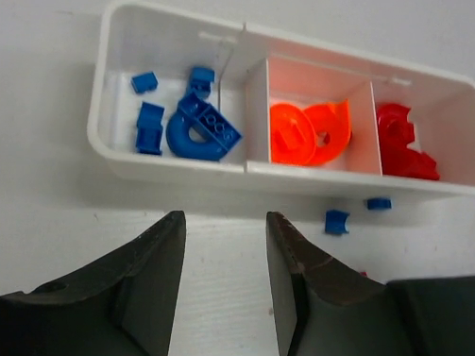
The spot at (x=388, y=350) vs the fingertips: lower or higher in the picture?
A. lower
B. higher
A.
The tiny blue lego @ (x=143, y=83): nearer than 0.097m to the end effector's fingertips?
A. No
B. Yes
A.
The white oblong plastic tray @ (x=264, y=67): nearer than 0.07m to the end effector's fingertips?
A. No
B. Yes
A.
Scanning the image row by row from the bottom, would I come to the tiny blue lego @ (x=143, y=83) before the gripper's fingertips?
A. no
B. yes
A.
